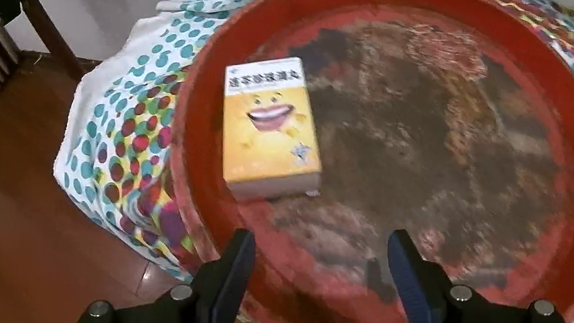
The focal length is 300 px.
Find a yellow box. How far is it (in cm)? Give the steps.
Position in the image: (270, 142)
Edge pixels: (223, 134), (313, 124)
Apparent size = √((313 − 223)² + (134 − 124)²) = 91 px
True size ≈ 5.0 cm
Distance = focal length × true size / apparent size = 300 × 5.0 / 91 = 16.5 cm
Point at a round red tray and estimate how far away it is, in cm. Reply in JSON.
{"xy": [458, 131], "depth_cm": 19.8}
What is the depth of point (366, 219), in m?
0.167
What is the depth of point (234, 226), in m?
0.161
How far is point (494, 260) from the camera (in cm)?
15.1
